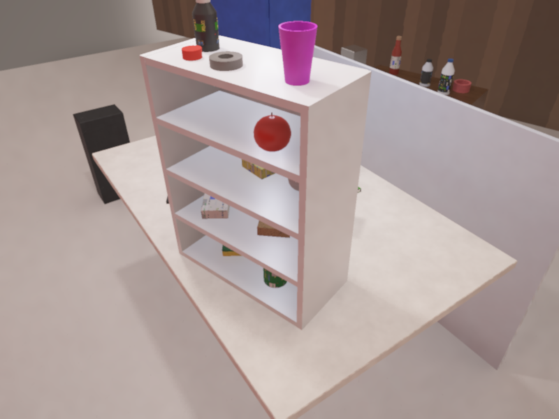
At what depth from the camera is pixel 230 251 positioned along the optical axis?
126.2cm

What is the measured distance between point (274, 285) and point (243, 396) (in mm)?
805

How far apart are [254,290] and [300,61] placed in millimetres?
630

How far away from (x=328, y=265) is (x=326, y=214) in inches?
6.84

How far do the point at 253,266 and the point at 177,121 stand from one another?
0.460 meters

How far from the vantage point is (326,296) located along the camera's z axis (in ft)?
3.704

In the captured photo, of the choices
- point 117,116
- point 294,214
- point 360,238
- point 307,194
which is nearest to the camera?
point 307,194

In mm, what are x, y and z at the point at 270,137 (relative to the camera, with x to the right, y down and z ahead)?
(-17, -140, 849)

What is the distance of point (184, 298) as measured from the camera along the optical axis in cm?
215.6

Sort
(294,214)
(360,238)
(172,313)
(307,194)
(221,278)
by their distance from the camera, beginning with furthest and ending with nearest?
(172,313) > (360,238) > (221,278) > (294,214) > (307,194)

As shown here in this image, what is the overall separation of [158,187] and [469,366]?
4.825ft

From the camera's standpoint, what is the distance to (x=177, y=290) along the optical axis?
7.209 ft

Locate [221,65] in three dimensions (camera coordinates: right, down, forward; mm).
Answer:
(-114, -286, 863)

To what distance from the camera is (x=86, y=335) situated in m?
1.984

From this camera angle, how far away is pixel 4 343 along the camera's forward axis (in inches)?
76.98

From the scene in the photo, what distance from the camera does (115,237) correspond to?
2541mm

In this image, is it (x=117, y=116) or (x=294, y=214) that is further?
(x=117, y=116)

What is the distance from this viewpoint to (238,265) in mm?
1244

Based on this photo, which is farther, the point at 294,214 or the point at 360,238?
the point at 360,238

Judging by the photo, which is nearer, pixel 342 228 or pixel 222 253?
pixel 342 228

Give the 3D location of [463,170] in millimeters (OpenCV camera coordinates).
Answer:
(681, -146, 1608)

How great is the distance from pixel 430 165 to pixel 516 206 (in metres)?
0.365

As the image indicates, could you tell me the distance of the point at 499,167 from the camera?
58.34 inches
